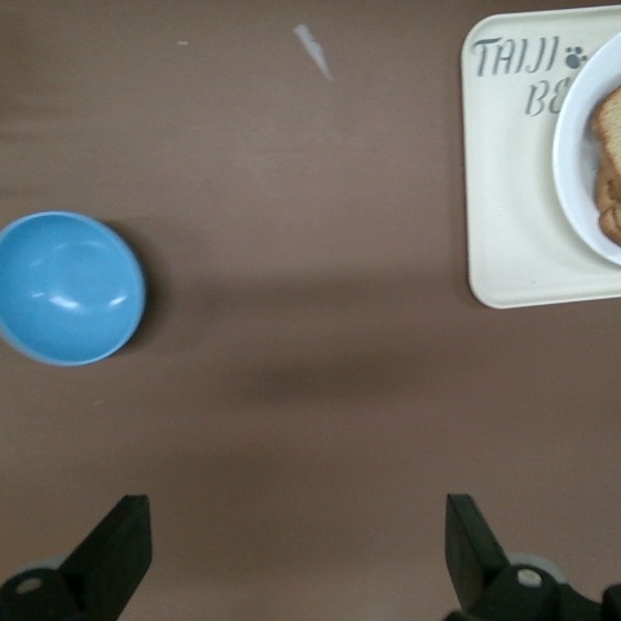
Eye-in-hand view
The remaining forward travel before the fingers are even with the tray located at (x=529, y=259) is three hundred thirty-nine millimetres.
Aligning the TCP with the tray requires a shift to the right.
